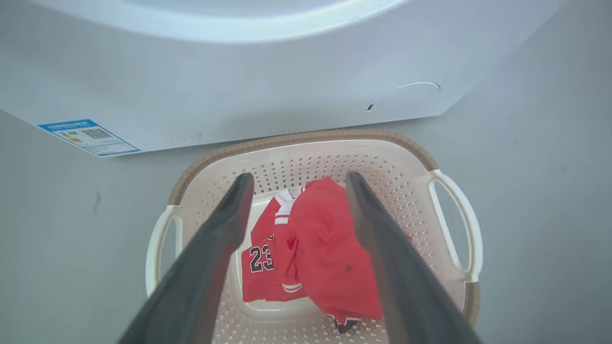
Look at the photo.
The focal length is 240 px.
### Please report the distance between the lens and the clothes at 324,249. Use meters.
0.285

### Is the blue label at 88,137 set back farther from the camera than the spot at pixel 48,238? (yes/no)
No.

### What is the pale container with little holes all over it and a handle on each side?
It is a laundry basket.

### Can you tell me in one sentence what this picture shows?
A gripper is held above a white laundry basket with red clothing in it, next to a large white appliance.

### How far is the jersey at 267,259 from where the picture was taken? Use meters.
0.319

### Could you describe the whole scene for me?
A pale basket with a brown rim and white handles sits on a grey floor, holding red fabric that has the number 23 on it. Two dark, blurry gripper fingers reach in from the bottom of the view. Behind the basket is a white appliance with a blue and white sticker near its left side.

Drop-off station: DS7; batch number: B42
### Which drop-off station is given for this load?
The drop-off station is DS7.

